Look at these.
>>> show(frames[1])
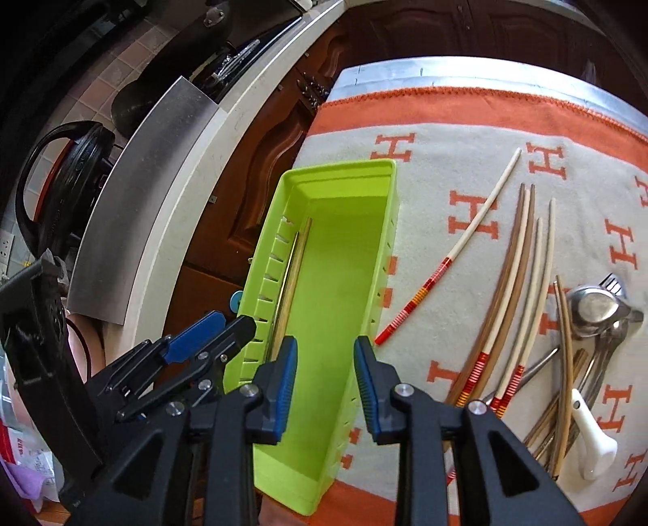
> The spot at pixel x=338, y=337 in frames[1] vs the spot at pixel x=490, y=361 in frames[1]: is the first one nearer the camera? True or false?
false
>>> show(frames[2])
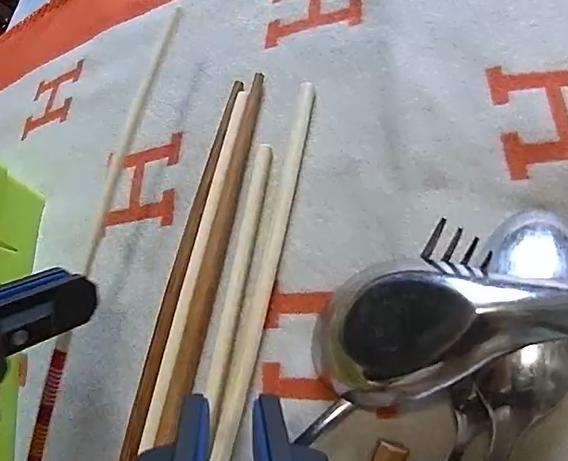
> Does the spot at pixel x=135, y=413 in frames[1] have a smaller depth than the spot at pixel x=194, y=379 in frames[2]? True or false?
true
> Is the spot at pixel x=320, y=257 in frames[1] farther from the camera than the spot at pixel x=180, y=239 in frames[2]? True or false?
true
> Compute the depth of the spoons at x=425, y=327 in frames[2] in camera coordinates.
117 millimetres
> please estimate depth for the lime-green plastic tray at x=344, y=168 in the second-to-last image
207 millimetres
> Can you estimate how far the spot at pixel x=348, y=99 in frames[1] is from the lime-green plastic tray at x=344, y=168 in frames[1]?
190 millimetres
